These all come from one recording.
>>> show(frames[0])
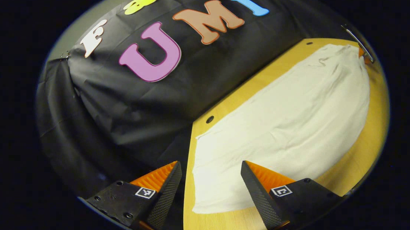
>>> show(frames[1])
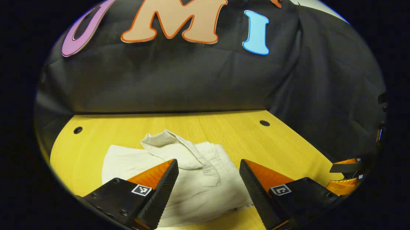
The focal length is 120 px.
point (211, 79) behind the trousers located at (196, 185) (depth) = 226 mm
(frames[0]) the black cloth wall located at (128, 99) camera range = 553 mm
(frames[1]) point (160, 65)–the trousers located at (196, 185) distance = 394 mm
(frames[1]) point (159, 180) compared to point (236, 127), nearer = point (159, 180)
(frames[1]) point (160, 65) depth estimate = 344 mm
